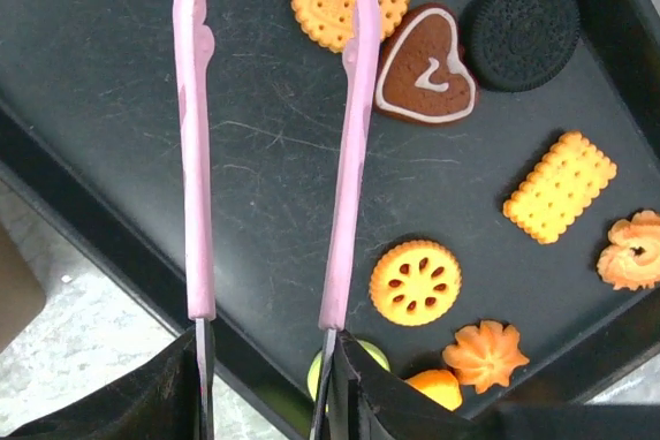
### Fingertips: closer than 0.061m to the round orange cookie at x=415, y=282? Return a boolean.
false

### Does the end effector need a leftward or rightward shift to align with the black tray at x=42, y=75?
Measured against the claw, the black tray at x=42, y=75 lies left.

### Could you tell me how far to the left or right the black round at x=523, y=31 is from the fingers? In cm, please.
The horizontal offset in the image from the tool tip to the black round at x=523, y=31 is 10.1cm to the right.

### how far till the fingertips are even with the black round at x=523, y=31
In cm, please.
The forward distance from the fingertips along the approach axis to the black round at x=523, y=31 is 12.6cm.

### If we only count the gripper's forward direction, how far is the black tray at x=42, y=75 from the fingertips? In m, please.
Along the gripper's pointing direction, the black tray at x=42, y=75 lies ahead of the fingertips by 0.122m.

